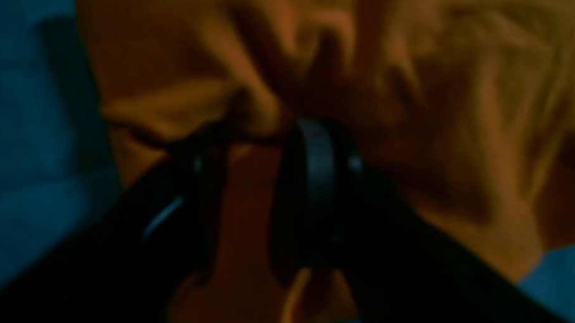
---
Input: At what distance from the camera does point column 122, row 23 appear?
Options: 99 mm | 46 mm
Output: 99 mm
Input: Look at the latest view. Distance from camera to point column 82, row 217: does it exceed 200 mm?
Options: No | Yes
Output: No
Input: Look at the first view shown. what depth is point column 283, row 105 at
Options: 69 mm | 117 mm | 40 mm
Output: 117 mm
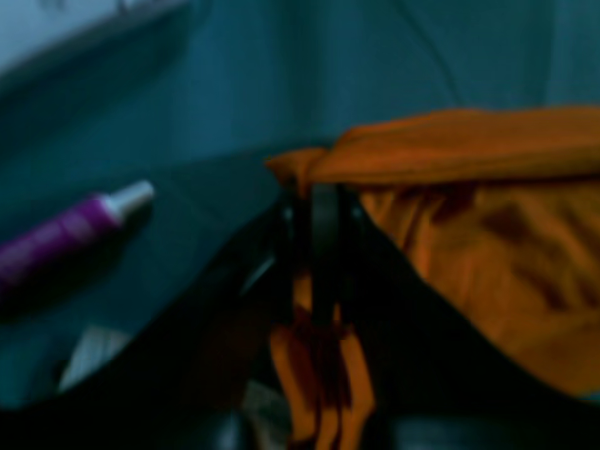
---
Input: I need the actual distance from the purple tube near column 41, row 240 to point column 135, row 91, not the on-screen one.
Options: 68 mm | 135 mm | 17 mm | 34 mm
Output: 68 mm
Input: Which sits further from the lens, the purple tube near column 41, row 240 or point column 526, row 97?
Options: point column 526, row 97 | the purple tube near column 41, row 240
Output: point column 526, row 97
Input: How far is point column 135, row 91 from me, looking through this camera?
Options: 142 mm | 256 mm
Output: 142 mm
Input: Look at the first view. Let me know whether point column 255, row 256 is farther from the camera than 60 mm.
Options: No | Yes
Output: Yes
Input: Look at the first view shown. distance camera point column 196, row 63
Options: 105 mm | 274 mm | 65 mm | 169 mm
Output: 105 mm
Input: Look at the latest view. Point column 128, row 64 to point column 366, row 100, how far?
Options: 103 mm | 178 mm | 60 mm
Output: 103 mm
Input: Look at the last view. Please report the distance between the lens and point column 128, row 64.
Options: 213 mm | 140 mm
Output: 140 mm
